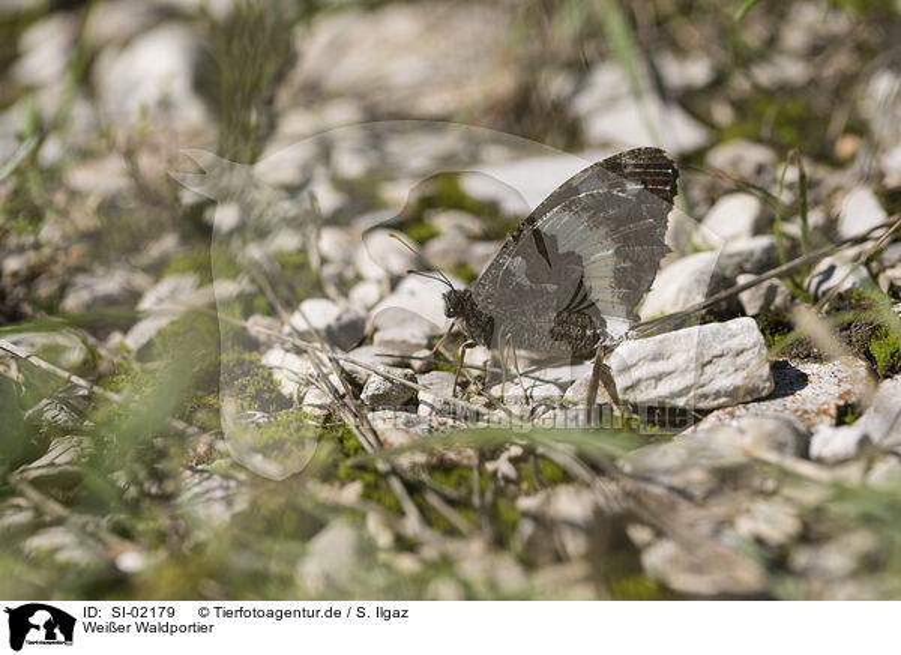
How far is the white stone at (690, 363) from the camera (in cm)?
84.8
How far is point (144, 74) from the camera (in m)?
1.052
